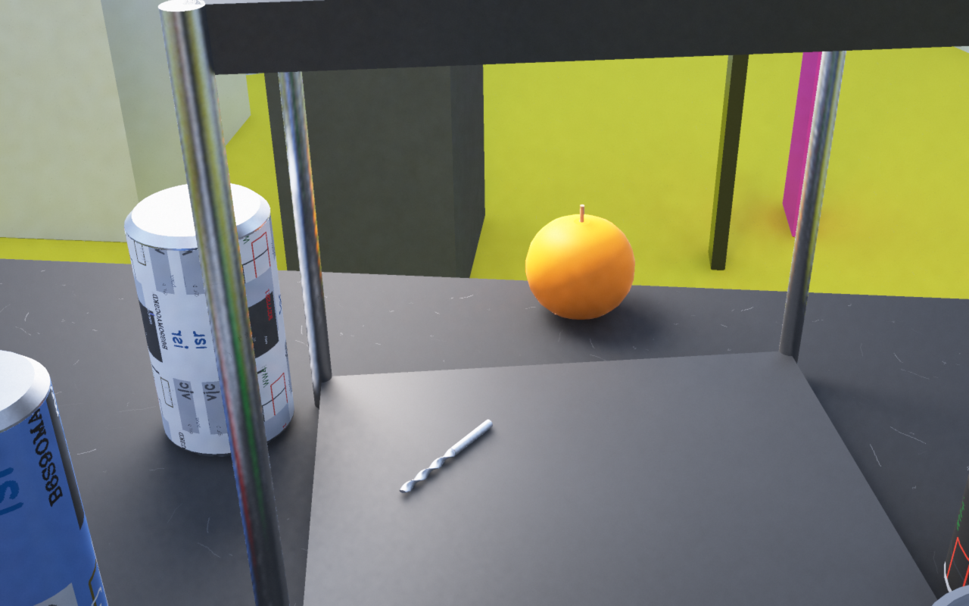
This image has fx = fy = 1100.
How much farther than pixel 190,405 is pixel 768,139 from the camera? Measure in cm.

269.1 cm

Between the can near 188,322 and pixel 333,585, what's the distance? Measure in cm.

14.0 cm

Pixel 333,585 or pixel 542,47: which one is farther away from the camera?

pixel 333,585

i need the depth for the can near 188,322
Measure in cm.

49.9 cm

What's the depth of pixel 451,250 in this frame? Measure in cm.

222.6 cm

